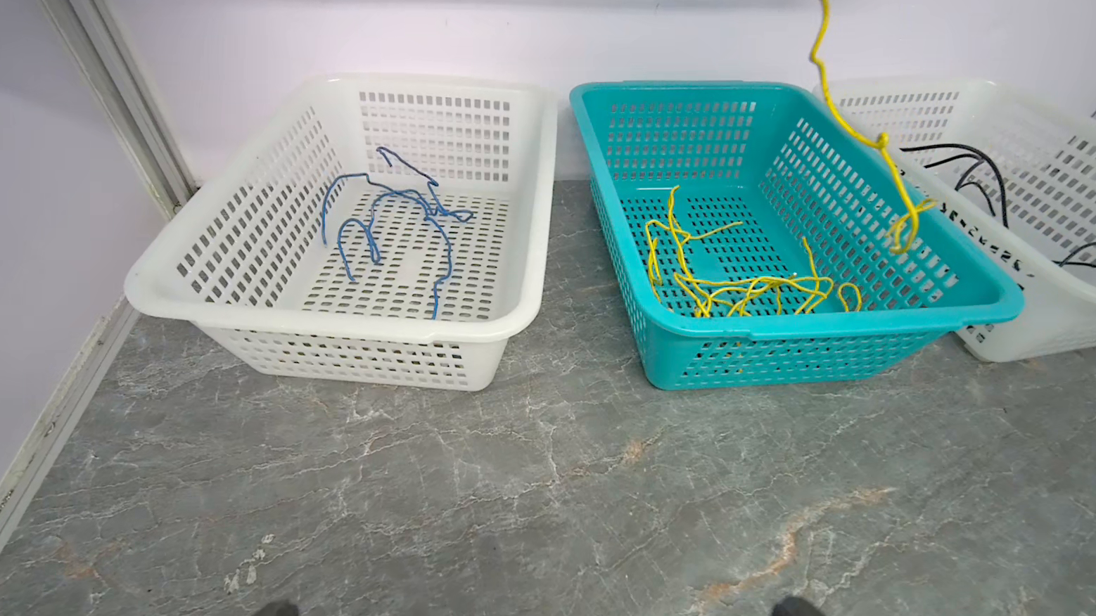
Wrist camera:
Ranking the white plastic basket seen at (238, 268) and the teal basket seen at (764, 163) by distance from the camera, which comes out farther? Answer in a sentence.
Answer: Between the white plastic basket seen at (238, 268) and the teal basket seen at (764, 163), the one lying at greater depth is the teal basket.
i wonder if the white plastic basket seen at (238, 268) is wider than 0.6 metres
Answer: No
